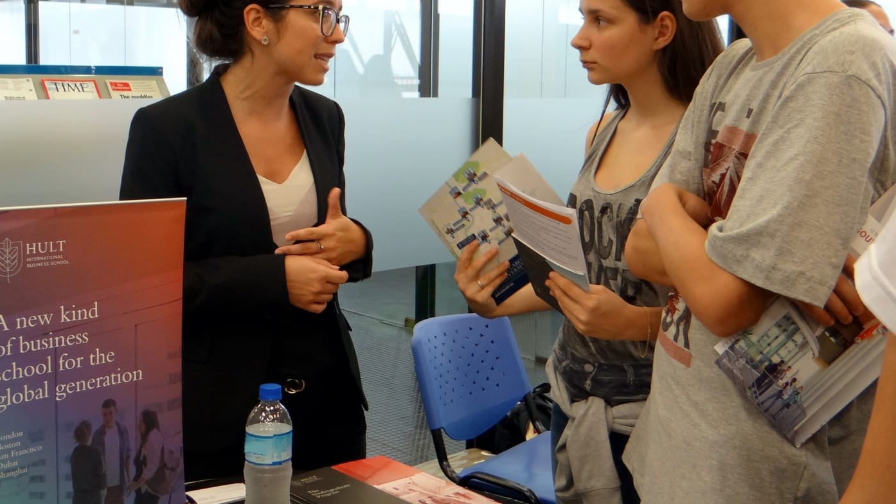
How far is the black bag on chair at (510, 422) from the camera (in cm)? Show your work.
Edge pixels: (468, 447), (549, 383)
Actual size ≈ 38.4 cm
Apparent size = √((549 - 468)² + (447 - 383)²) = 103 px
Focal length ≈ 850 px
Depth = focal length · actual size / apparent size = 850 · 38.4 / 103 = 316.9 cm
